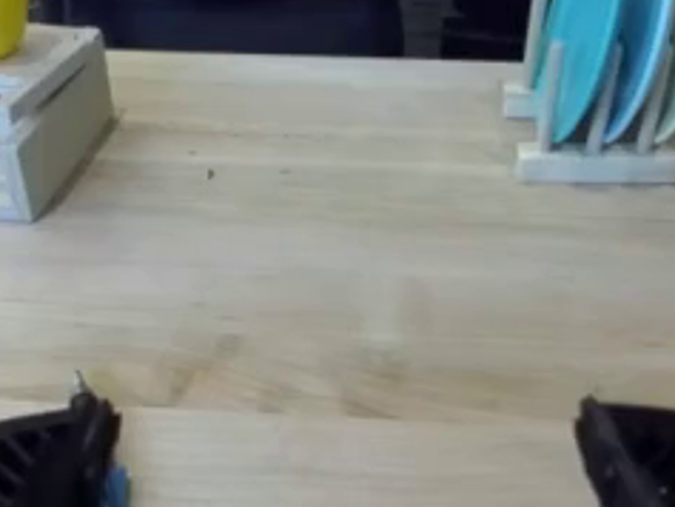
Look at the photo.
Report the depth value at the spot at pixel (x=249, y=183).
0.539 m.
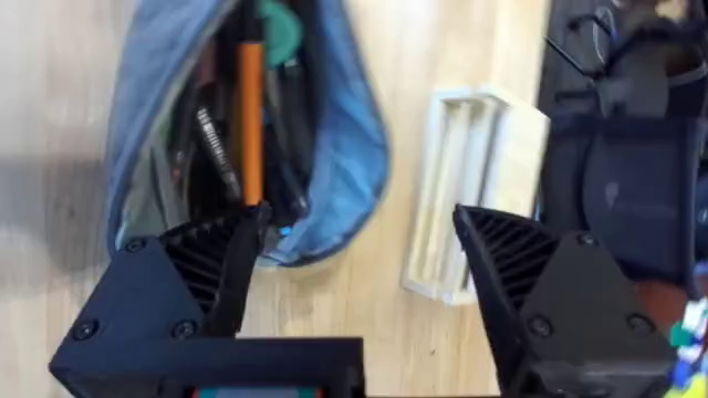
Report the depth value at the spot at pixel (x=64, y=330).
0.226 m.
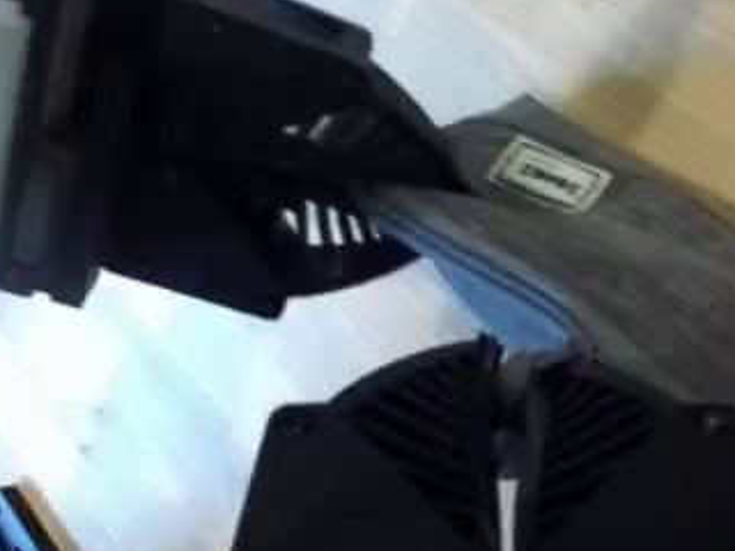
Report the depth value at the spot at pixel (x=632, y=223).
0.241 m.
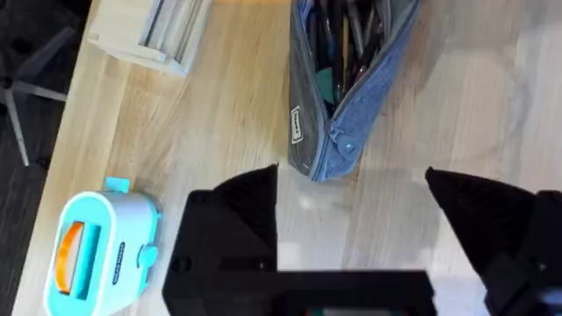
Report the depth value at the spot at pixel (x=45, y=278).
0.427 m.
